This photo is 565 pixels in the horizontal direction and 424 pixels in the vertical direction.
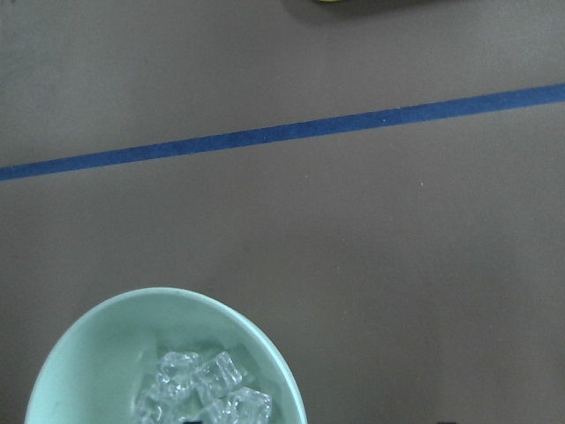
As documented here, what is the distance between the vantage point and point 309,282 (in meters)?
0.228

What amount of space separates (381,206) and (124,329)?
151mm

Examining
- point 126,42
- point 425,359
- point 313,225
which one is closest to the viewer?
point 425,359

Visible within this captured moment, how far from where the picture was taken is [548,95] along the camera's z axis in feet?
0.700

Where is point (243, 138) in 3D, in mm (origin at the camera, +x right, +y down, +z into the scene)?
(-25, -45, 254)

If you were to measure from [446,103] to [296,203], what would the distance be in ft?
0.328

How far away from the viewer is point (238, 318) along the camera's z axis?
19.2 centimetres

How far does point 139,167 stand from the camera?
0.270 metres

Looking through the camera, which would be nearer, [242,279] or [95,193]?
[242,279]

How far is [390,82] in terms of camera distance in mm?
237

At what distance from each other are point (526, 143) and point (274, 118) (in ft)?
0.457

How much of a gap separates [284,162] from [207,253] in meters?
0.072

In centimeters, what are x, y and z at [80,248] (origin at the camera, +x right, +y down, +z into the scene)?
(-13.4, 2.5, 27.1)

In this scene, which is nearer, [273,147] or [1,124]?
[273,147]

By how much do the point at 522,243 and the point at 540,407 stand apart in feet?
0.254

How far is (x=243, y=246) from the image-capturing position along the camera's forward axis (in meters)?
0.242

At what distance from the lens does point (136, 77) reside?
0.934 feet

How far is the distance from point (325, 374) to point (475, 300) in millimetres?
86

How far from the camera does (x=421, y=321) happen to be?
21.0 centimetres

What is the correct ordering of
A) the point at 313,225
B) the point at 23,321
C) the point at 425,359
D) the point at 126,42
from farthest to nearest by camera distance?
the point at 126,42 > the point at 23,321 > the point at 313,225 > the point at 425,359

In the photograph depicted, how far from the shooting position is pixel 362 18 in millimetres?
248

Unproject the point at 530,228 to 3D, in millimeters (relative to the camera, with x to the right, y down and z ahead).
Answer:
(124, 9, 205)

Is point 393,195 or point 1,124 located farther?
point 1,124
